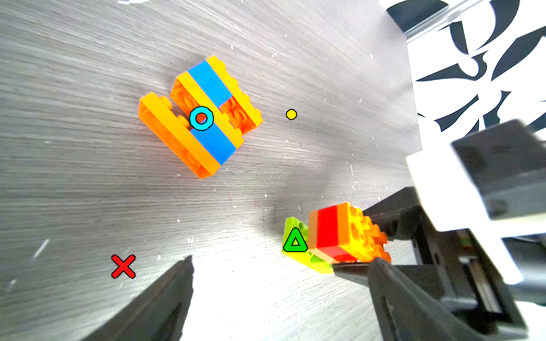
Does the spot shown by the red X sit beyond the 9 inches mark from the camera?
No
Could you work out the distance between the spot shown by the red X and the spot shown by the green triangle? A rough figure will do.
5 inches or so.
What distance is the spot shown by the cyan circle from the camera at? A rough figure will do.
Roughly 6 inches.
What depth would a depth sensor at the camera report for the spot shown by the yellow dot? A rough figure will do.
10 inches or so.
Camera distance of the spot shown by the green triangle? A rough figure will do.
Depth: 6 inches.
